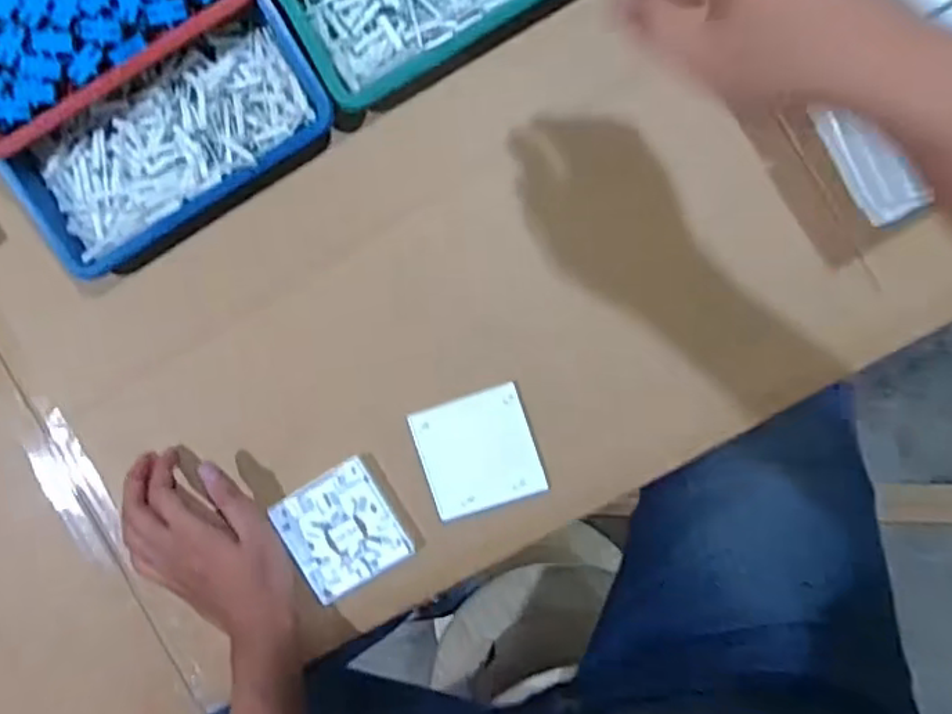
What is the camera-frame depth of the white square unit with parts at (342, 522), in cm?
61.8
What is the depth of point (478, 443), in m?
0.601
